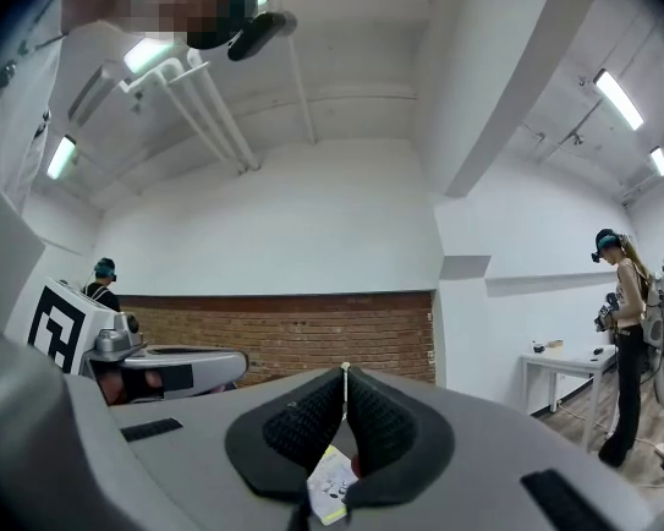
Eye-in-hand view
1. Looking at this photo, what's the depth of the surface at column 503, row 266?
138 cm.
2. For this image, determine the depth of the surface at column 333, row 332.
163 cm.
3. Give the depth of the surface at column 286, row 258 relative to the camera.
172 cm.
